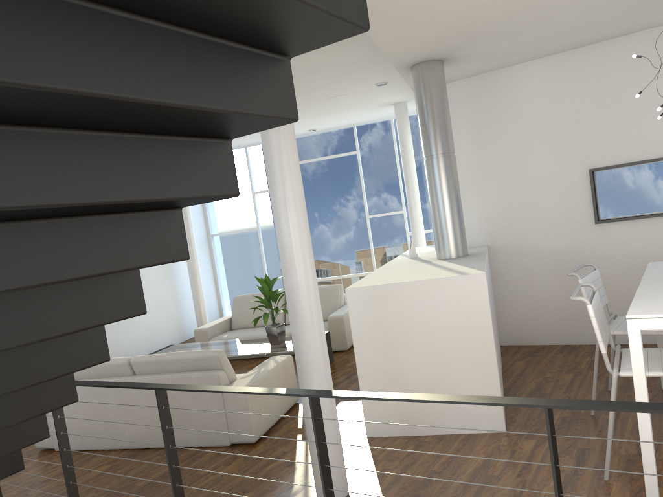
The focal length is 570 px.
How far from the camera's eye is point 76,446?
145 inches

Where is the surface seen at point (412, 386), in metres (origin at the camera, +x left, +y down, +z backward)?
(-0.44, 0.66, -3.10)

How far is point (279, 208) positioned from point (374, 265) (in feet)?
17.2

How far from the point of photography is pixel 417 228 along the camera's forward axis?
637 cm

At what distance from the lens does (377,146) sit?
7.46 metres

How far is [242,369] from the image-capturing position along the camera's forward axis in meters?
5.26

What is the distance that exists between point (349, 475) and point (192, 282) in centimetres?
487

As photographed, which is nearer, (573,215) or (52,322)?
(52,322)

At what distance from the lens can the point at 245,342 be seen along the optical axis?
5022mm

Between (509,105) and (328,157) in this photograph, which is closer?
(509,105)

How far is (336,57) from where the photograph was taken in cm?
421

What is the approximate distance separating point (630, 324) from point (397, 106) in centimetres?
467

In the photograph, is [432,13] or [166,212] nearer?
[166,212]

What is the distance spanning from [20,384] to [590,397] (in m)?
2.92

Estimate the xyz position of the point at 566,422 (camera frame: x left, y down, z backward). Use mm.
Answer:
(-1231, 831, -3003)

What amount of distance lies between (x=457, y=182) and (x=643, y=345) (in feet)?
5.95

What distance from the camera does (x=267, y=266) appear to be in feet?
26.4

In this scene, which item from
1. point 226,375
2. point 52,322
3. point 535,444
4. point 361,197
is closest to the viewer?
point 52,322

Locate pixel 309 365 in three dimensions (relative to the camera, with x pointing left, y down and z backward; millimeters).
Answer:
(94, 440, -2481)

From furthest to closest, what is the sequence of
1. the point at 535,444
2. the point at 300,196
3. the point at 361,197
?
1. the point at 361,197
2. the point at 535,444
3. the point at 300,196

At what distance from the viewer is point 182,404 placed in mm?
3427

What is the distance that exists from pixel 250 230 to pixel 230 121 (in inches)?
263

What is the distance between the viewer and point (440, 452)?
2.86m
